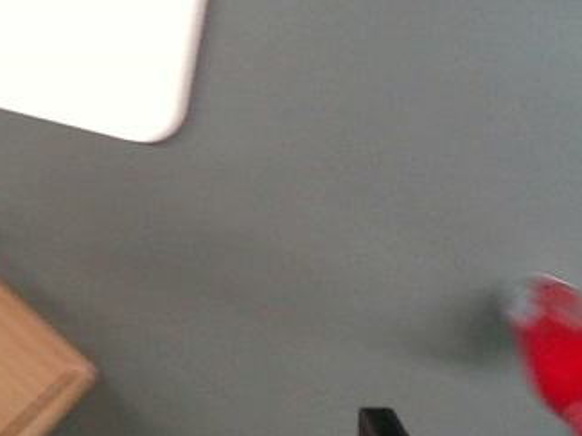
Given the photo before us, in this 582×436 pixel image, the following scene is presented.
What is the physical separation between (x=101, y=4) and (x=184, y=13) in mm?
70

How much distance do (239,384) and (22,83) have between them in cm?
31.8

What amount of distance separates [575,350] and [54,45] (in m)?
0.43

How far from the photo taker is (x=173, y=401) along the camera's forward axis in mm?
616

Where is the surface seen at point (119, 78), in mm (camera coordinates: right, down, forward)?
(-139, -114, 545)

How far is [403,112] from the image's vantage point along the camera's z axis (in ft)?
1.72

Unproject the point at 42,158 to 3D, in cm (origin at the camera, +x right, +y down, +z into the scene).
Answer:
(-21.5, -5.1, 57.4)

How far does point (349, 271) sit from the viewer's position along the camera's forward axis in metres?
0.56

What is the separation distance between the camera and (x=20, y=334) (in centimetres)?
57.8

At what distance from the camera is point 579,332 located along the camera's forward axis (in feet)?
1.51

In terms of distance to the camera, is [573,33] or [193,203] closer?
[573,33]

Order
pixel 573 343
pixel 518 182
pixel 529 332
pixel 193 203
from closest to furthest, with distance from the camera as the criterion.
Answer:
pixel 573 343
pixel 529 332
pixel 518 182
pixel 193 203

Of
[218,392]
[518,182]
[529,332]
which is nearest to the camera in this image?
[529,332]

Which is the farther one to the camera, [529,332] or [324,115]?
[324,115]

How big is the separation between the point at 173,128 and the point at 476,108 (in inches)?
9.02

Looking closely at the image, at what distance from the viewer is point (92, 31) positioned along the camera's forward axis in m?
0.54

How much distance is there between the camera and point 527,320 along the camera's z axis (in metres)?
0.51

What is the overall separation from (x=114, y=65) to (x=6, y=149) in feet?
0.42

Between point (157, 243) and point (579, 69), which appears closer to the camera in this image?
point (579, 69)

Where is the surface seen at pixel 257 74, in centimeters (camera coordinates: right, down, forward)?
(-2.6, -11.1, 53.1)

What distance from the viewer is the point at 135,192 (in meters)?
0.57

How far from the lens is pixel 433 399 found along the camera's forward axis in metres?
0.58

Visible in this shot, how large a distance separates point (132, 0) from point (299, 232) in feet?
0.74
